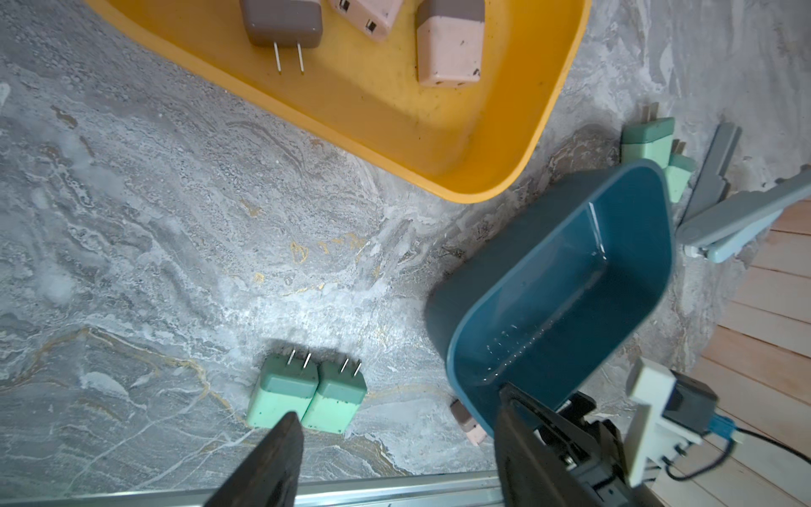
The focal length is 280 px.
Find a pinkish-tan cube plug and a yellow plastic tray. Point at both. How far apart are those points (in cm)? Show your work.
Pinkish-tan cube plug: pixel (449, 20), depth ≈ 17.9 cm
Yellow plastic tray: pixel (454, 140), depth ≈ 22.7 cm
Difference across the image ≈ 5.4 cm
Depth difference = 22.7 - 17.9 = 4.8 cm
Distance = √(difference across the image² + depth difference²) = √(5.4² + 4.8²) = 7.2 cm
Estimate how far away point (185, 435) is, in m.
0.220
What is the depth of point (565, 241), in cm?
30.5
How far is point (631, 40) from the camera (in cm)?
26.7
